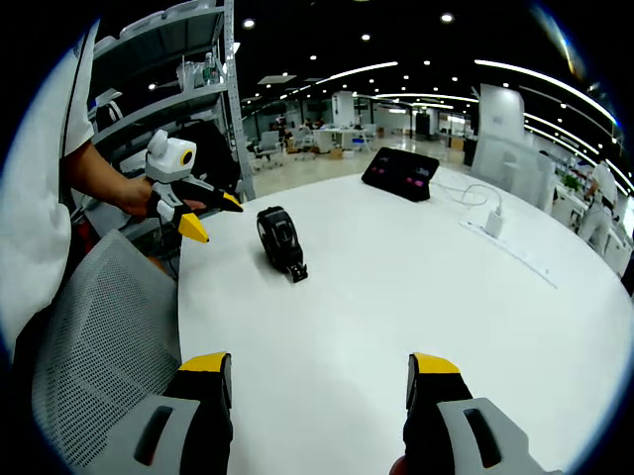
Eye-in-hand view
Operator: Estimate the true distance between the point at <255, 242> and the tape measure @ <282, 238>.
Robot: 5.0 in
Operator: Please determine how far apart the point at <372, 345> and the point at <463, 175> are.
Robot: 34.5 in
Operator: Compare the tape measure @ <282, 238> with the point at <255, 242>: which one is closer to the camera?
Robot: the tape measure @ <282, 238>
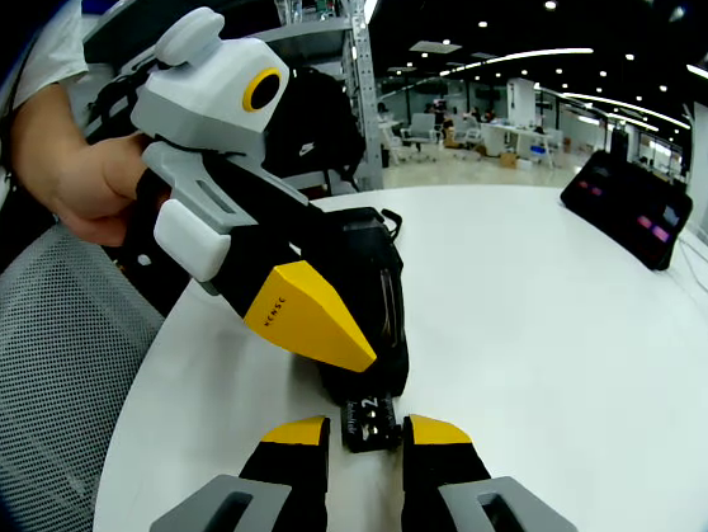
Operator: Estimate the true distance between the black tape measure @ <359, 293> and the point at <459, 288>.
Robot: 4.9 in
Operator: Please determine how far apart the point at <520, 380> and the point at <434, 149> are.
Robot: 198.7 in
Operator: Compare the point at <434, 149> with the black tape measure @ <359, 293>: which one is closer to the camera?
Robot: the black tape measure @ <359, 293>
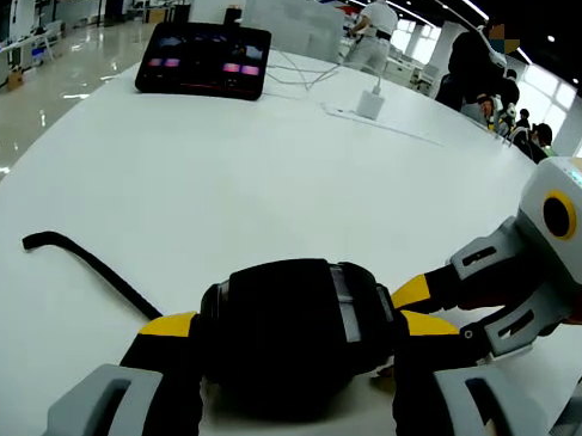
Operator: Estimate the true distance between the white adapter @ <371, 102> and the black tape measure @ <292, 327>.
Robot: 18.4 in
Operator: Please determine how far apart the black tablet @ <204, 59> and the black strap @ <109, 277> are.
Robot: 15.4 in
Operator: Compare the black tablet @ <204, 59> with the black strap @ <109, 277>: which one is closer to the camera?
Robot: the black strap
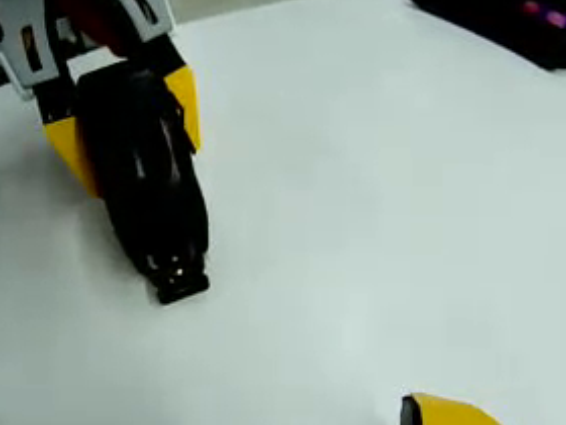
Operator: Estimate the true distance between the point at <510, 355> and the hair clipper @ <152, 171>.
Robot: 6.9 in
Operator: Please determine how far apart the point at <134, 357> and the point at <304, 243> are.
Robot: 3.8 in
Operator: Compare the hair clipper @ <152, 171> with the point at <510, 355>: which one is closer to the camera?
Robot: the point at <510, 355>
